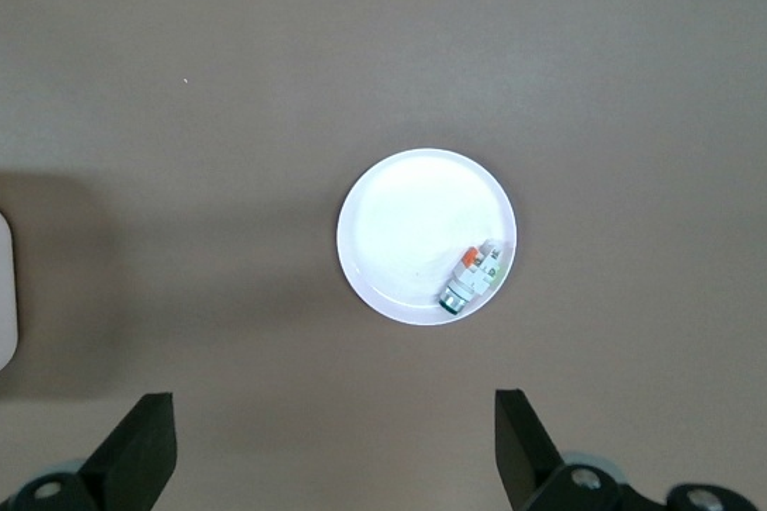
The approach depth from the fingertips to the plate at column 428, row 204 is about 41.0 centimetres.
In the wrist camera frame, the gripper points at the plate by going up.
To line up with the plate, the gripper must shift right.
